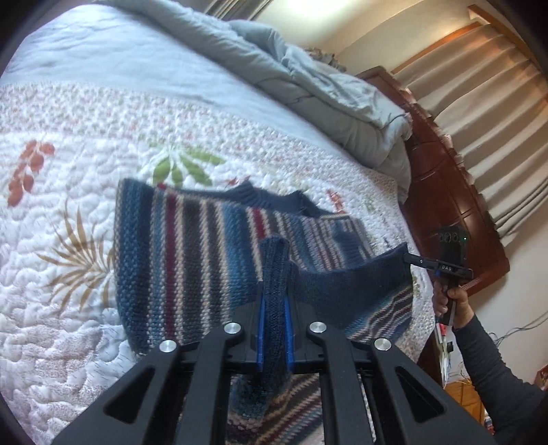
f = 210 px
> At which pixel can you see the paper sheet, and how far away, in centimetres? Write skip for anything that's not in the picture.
skip
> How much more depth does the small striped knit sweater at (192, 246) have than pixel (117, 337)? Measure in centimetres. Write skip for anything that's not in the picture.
6.6 cm
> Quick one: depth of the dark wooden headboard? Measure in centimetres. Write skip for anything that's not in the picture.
94.4 cm
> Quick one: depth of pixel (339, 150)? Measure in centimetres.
76.8 cm
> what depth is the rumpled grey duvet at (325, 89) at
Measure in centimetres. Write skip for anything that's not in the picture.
67.2 cm
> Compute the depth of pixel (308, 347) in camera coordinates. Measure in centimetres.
7.1 cm
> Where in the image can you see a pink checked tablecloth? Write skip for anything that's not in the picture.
skip
